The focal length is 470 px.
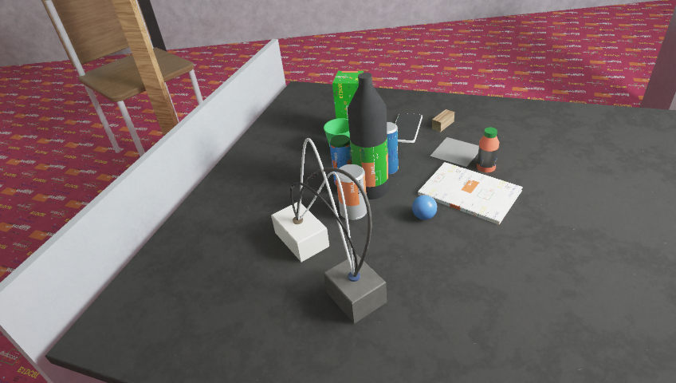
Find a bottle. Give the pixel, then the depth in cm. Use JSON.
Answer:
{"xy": [369, 136], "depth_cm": 104.6}

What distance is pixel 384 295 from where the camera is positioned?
897mm

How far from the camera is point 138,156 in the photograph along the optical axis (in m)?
2.546

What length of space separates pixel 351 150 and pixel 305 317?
407 mm

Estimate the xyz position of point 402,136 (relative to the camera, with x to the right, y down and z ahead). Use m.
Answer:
(0.186, -0.158, 1.355)

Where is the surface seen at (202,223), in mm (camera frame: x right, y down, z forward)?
(-333, 79, 1149)

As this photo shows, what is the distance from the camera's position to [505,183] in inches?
45.08

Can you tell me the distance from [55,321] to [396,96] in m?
1.145

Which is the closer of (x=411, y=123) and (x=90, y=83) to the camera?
(x=411, y=123)

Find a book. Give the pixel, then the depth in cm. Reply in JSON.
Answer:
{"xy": [471, 192], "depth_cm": 113.1}

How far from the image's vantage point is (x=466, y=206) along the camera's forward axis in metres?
1.095

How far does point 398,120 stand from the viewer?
1425mm

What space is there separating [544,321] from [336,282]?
38.7 centimetres

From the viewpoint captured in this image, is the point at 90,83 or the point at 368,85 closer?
the point at 368,85

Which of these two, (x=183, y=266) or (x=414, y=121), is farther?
(x=414, y=121)

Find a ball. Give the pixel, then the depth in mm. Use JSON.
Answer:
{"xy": [424, 207], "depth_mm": 1052}

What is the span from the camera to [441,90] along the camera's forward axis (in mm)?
2817

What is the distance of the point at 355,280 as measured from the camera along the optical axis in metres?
0.881

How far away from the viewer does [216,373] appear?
832 mm

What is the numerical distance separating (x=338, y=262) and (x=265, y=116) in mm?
702
